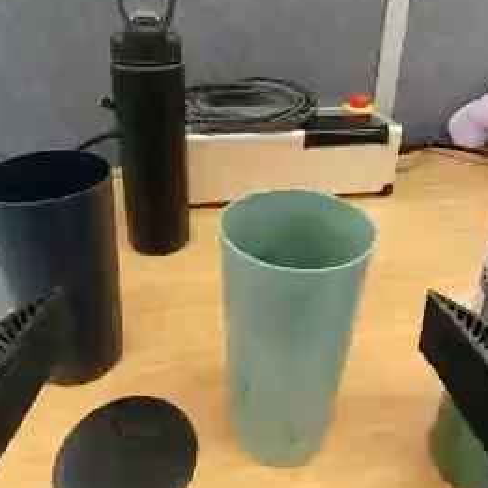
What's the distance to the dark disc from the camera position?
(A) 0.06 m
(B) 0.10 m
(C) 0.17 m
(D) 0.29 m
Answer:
D
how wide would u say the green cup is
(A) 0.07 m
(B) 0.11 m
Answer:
A
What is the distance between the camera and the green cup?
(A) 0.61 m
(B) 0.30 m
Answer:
B
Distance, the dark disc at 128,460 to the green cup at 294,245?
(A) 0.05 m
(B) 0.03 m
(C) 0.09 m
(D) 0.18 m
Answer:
D
